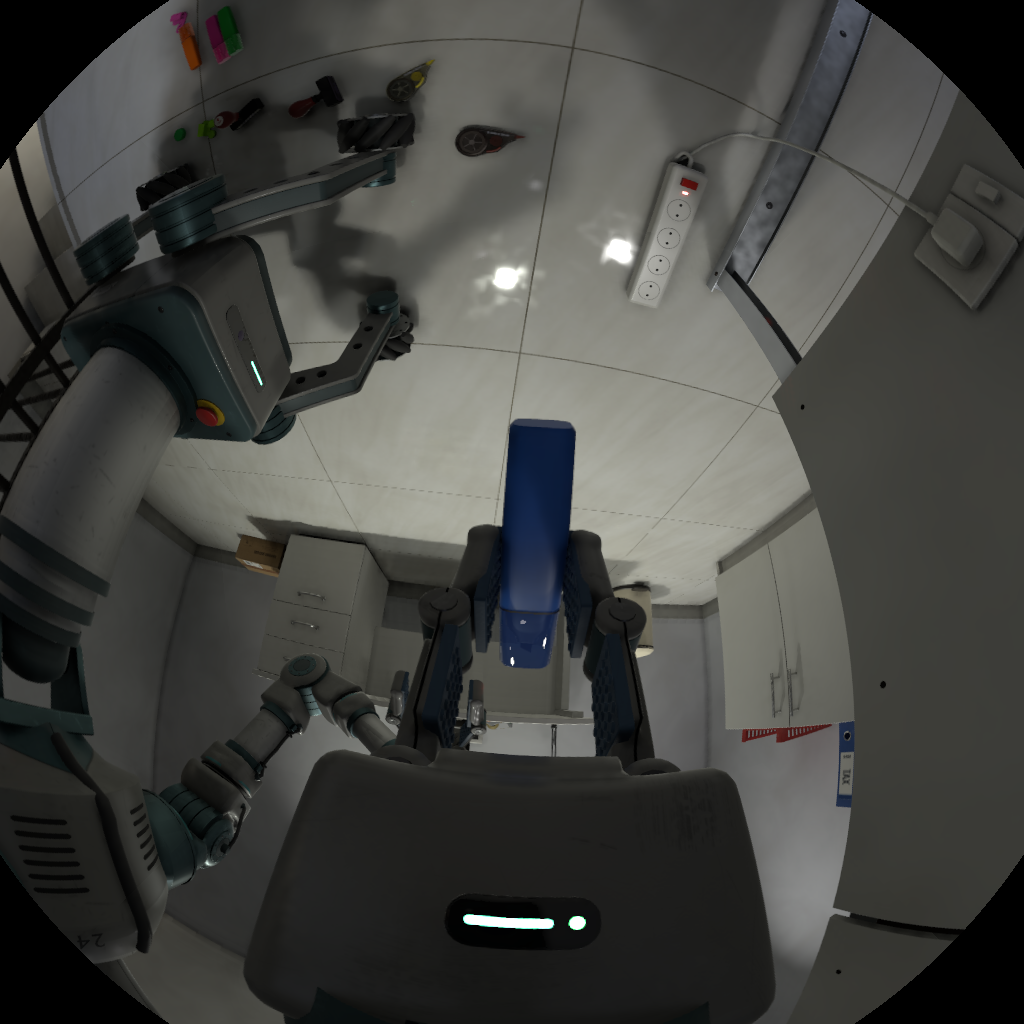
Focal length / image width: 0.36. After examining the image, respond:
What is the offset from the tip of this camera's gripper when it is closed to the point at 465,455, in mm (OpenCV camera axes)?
(-140, -184, 911)

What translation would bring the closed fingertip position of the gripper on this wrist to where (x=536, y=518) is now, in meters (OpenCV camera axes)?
(0.001, -0.021, -0.008)

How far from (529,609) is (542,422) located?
0.240ft

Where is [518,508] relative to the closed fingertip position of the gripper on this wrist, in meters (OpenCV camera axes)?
(-0.005, -0.025, -0.009)

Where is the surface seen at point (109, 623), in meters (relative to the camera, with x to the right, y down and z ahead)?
(-2.337, 0.647, 1.160)

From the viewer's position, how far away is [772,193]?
0.33 m

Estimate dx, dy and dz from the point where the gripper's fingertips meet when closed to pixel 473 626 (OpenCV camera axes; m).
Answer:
(-0.020, 0.014, -0.017)

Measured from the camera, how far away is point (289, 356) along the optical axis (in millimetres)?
419

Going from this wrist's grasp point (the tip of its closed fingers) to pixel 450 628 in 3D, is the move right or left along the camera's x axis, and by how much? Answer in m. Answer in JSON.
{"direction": "left", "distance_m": 0.024}

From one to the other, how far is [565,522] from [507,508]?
0.068ft

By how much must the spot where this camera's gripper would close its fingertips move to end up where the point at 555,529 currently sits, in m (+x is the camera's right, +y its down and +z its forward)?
(0.008, -0.017, -0.006)

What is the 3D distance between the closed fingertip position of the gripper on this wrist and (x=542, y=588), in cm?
0.9

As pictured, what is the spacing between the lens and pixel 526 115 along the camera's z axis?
30.8cm

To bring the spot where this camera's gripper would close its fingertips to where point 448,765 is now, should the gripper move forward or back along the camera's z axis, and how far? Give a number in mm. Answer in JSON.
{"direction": "back", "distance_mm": 84}

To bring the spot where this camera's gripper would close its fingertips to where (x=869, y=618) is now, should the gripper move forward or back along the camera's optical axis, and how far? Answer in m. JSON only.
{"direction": "forward", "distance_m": 0.072}

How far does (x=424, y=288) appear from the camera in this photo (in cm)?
59.2

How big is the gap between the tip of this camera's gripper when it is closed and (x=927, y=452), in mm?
335

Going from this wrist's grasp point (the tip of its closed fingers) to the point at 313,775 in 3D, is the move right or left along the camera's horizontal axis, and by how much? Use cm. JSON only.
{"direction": "left", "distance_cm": 3.9}

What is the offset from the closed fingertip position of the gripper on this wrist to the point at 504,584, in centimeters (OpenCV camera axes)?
(-1.0, 0.5, 0.7)

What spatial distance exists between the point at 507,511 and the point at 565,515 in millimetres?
20
